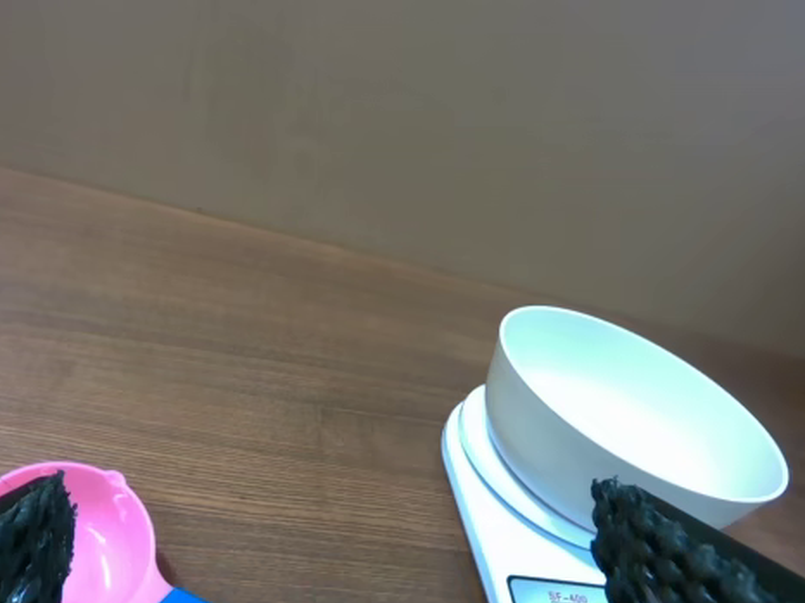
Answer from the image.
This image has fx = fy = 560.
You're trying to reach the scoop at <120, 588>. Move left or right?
left

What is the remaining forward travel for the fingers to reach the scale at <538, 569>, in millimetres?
about 133 millimetres

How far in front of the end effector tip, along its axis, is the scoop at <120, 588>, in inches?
about 3.3 inches

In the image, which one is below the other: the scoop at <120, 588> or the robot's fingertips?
the scoop at <120, 588>

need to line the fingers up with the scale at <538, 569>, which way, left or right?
right

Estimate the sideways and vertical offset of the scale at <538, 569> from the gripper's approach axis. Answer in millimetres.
right: 102 millimetres, down: 177 millimetres

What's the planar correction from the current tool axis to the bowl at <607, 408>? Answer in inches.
right: 7.2 inches, down: 6.3 inches

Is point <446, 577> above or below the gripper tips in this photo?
below

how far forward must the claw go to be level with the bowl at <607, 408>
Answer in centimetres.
about 25.0 centimetres

